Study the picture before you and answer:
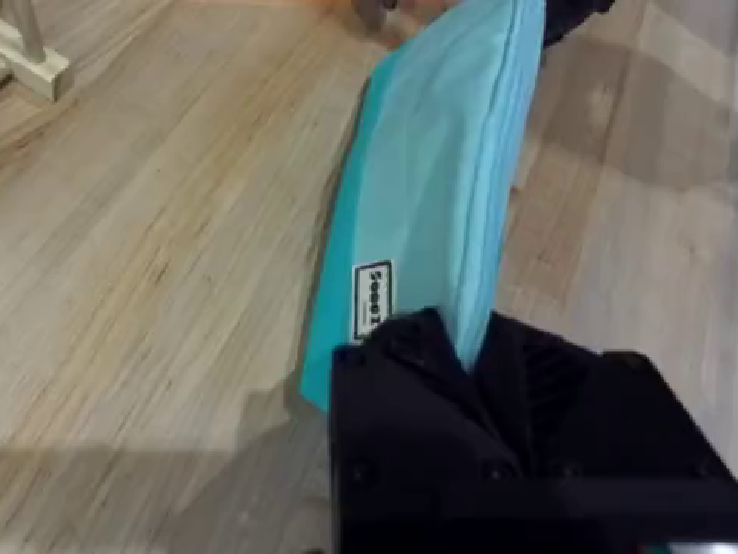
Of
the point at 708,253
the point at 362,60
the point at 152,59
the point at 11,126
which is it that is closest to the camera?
the point at 11,126

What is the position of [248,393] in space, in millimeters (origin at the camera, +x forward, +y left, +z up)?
(237, 52, -50)

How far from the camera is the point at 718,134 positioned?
1.431 ft

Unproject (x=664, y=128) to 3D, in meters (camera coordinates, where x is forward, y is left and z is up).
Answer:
(0.416, -0.208, 0.105)

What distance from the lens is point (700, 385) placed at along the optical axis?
333mm

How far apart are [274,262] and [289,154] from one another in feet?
0.208

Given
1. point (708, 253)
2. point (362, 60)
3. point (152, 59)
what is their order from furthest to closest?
point (708, 253) > point (362, 60) > point (152, 59)

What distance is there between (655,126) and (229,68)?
0.298 m

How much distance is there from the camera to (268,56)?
12.30 inches

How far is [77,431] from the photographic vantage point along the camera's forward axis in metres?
0.208

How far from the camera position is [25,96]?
25.1 centimetres

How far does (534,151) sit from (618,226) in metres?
0.069

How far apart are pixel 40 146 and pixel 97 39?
0.233 feet

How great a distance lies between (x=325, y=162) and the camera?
29.9cm

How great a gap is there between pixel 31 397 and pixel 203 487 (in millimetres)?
75

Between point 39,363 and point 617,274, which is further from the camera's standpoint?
point 617,274

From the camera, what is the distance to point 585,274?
13.17 inches

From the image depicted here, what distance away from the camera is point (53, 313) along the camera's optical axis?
0.220 metres

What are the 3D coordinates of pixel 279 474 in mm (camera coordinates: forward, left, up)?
(229, 37, -82)

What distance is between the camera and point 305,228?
279mm

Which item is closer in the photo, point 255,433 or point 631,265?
point 255,433

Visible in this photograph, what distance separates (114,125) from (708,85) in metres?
0.436
